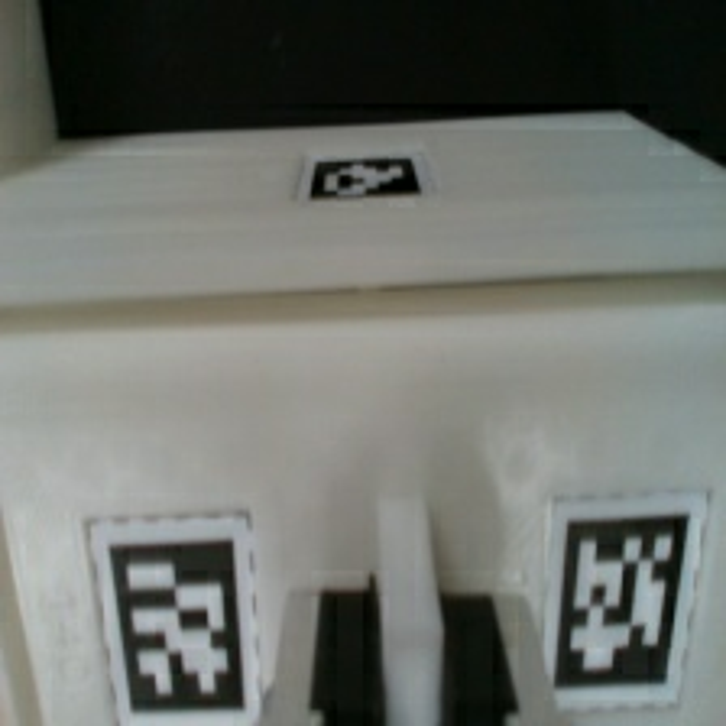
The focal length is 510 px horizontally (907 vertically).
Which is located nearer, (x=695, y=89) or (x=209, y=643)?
(x=209, y=643)

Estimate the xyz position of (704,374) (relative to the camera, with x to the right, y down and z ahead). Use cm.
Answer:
(4.9, 0.1, 7.5)

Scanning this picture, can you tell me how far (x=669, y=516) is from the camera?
80 mm

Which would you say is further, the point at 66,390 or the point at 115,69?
the point at 115,69

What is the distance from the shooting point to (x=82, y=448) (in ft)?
0.215

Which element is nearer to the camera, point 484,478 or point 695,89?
point 484,478

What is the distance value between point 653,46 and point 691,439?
6.7 cm

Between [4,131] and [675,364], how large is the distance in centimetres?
10.9

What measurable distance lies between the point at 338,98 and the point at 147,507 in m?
0.072

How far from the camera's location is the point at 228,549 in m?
0.070

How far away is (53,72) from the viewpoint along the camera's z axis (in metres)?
0.116

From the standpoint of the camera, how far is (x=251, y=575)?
70mm

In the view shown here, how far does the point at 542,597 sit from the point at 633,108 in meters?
0.084

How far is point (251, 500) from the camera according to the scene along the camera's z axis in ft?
0.223

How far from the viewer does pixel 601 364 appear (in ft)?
0.234

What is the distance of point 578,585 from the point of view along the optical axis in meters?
0.072

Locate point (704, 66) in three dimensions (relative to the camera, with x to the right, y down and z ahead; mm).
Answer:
(80, -39, 122)

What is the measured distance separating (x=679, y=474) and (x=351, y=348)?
5.3 cm

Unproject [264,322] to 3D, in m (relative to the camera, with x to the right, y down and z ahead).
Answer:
(-0.013, -0.002, 0.062)

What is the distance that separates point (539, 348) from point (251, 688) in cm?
4.8

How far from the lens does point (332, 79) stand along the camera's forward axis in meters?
0.119
